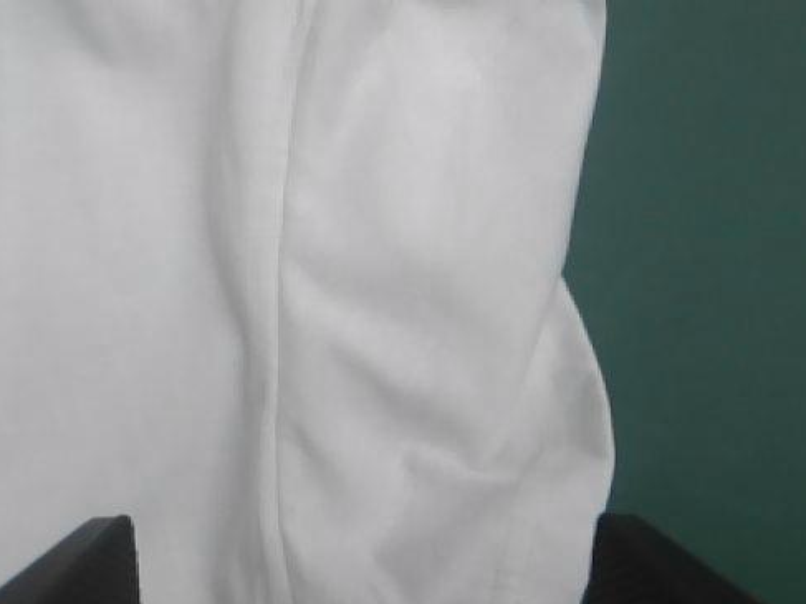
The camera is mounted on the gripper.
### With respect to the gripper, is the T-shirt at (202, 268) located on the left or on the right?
left

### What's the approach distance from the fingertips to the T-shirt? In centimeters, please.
12.9 cm

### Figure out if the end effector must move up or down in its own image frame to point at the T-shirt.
up

